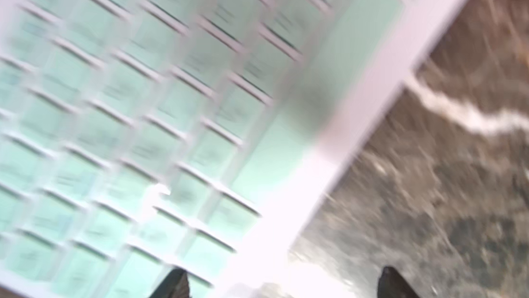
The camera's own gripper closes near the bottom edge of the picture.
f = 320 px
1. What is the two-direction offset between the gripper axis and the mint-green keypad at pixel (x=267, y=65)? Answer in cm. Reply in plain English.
Aligning the claw with the mint-green keypad at pixel (x=267, y=65) in gripper coordinates takes 0.5 cm to the left and 4.8 cm up.
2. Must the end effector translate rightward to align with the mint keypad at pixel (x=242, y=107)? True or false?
False
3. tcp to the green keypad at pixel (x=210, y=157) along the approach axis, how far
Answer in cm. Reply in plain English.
In the gripper's forward direction, the gap from the tips to the green keypad at pixel (x=210, y=157) measures 3.5 cm.
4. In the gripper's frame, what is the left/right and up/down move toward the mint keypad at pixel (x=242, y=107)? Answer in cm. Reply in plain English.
In the gripper's frame, pointing the fingers straight at the mint keypad at pixel (x=242, y=107) calls for a shift of 1.4 cm to the left and 3.5 cm up.
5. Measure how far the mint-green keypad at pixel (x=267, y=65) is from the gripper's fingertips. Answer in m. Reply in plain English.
The separation between the fingertips and the mint-green keypad at pixel (x=267, y=65) measures 0.065 m.
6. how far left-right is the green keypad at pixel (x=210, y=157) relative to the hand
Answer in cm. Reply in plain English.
To line the gripper up with the green keypad at pixel (x=210, y=157), it needs to move 2.6 cm to the left.
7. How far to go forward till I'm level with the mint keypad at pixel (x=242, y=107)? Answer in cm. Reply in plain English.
Along where the gripper points, the separation between its tips and the mint keypad at pixel (x=242, y=107) is 4.0 cm.
